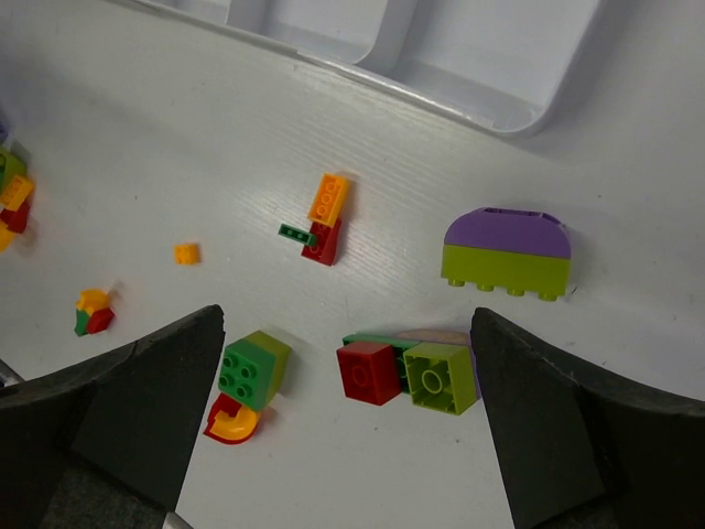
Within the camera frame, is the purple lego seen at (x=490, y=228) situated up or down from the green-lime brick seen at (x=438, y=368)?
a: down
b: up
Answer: b
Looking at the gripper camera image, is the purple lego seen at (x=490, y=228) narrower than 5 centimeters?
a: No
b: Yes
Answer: b
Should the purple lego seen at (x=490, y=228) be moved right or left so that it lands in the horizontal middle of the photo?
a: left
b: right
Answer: a
